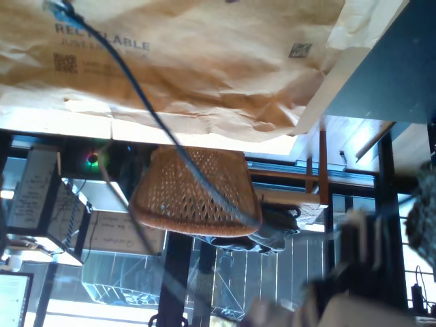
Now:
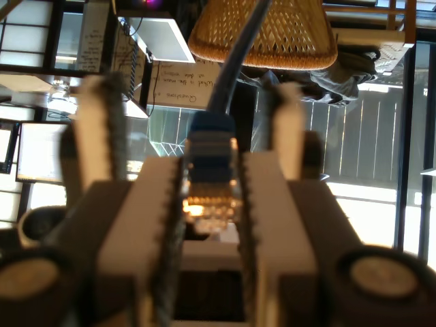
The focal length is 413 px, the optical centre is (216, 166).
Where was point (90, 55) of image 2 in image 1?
[28, 199]
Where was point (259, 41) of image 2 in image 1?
[193, 211]
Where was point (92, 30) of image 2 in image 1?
[34, 175]
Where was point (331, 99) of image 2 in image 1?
[261, 249]
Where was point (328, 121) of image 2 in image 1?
[262, 262]
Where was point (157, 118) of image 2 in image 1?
[92, 260]
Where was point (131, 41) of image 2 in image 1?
[73, 195]
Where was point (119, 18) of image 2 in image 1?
[63, 179]
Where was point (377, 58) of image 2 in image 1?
[298, 215]
